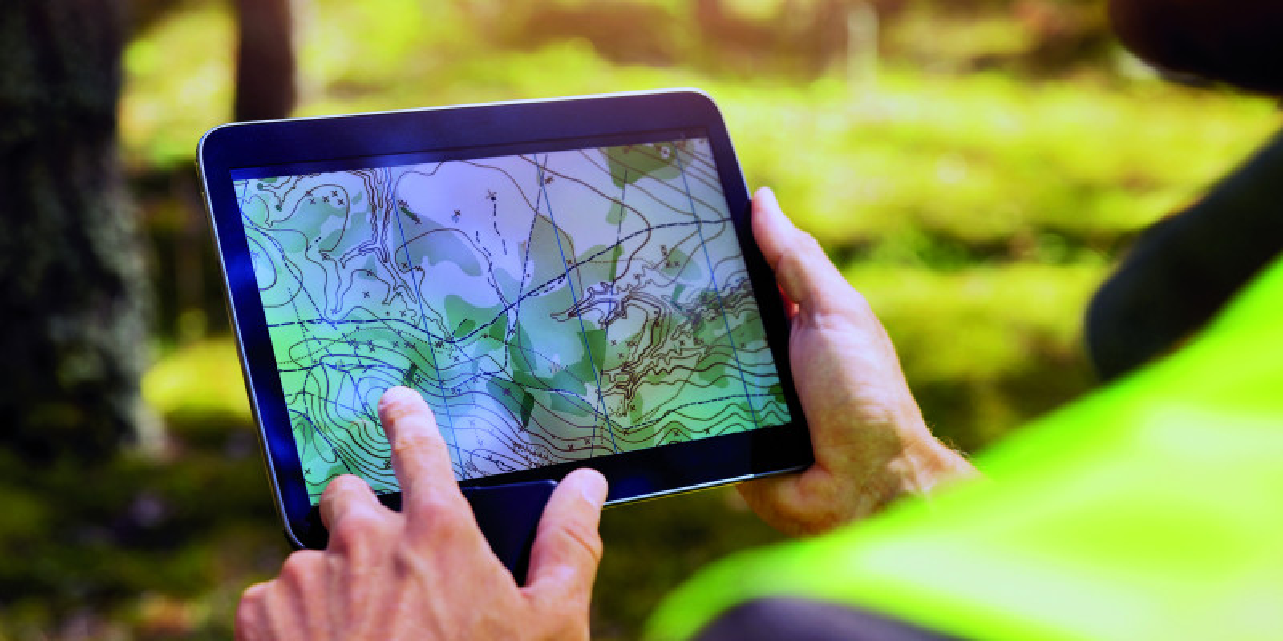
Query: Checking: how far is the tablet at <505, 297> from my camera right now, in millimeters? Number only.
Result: 778
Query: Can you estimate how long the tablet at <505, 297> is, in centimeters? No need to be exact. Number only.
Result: 26
